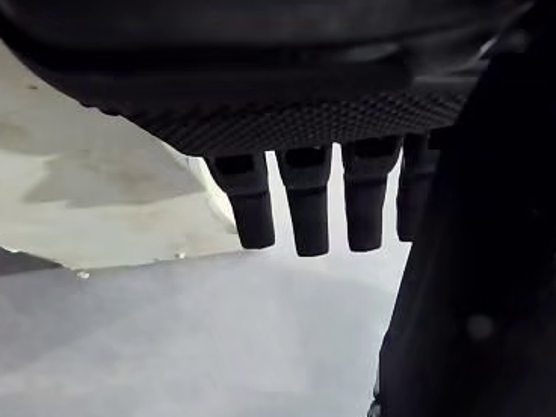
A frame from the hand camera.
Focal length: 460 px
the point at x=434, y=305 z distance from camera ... 2 in
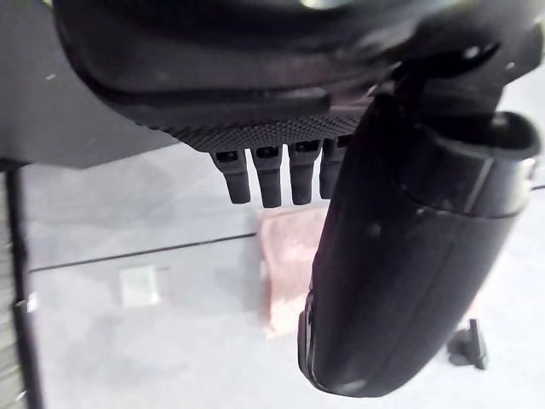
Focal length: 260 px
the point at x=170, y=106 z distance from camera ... 2 in
